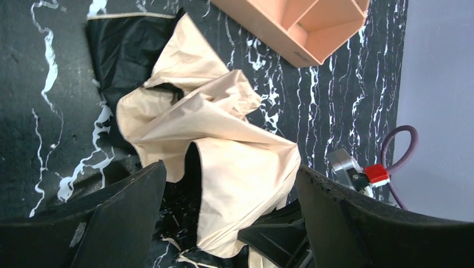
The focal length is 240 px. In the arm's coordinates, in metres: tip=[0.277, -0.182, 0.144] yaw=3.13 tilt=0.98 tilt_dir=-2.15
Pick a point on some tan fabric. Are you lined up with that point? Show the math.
Tan fabric: pixel (251, 159)
Going straight down, the gripper lands at: (172, 148)
Offset right in the picture ~ 0.057 m
Offset up in the picture ~ -0.009 m
Picture right, in the arm's axes = (cos(yaw), sin(yaw)) = (cos(3.13), sin(3.13)) = (-1.000, 0.012)
Picture up, in the arm's axes = (-sin(yaw), cos(yaw)) = (-0.012, -1.000)
Move = offset right * picture right + offset up * picture up = 0.057 * (-1.000, 0.012) + (-0.009) * (-0.012, -1.000) = (-0.057, 0.010) m
New position = tip + move = (0.277, -0.182) + (-0.057, 0.010) = (0.220, -0.172) m
Length of the move = sqrt((-0.057)**2 + 0.010**2) = 0.058 m
Lined up (within 0.02 m)? 0.058 >= 0.02, so no
